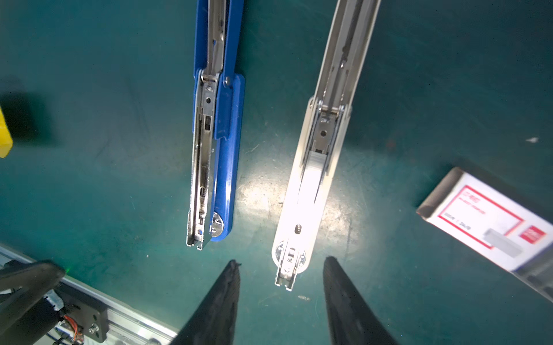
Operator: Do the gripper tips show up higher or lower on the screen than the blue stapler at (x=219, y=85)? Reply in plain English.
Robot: The gripper tips are lower in the image.
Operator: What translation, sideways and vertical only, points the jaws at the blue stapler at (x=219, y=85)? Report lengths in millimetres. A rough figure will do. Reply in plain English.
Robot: Slide 39 mm left and 68 mm up.
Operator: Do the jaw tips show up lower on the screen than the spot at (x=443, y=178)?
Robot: Yes.
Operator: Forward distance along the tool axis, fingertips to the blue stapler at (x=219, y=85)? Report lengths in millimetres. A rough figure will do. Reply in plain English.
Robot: 83 mm along the approach axis.
